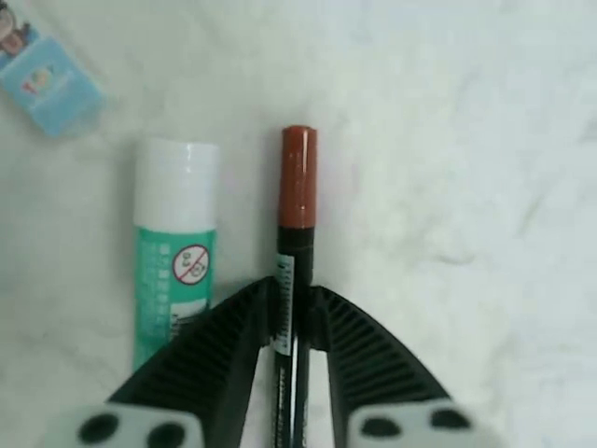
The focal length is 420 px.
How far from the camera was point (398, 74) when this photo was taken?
0.380 feet

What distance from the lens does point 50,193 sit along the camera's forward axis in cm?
11.6

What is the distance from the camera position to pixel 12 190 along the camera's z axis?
11.4cm

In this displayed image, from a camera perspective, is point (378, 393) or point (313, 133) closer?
point (378, 393)

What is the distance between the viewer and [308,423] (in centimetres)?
14.1

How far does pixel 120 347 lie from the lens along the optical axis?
0.419ft

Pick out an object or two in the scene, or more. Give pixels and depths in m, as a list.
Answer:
- small blue eraser (47, 78): 0.099 m
- red-brown cap (298, 187): 0.118 m

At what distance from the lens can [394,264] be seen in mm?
126

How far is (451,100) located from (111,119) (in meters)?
0.093

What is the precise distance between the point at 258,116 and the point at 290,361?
7.1 centimetres

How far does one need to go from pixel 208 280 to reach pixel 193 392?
1.47 inches

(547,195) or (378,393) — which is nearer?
(378,393)

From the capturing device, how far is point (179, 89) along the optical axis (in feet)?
0.372

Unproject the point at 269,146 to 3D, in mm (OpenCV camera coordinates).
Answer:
(-11, -22, 118)

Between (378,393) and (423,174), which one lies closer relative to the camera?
(378,393)

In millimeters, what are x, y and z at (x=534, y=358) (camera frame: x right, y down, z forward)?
(72, 43, 134)

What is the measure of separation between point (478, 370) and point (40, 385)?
0.441ft

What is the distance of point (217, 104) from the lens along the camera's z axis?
0.115 metres
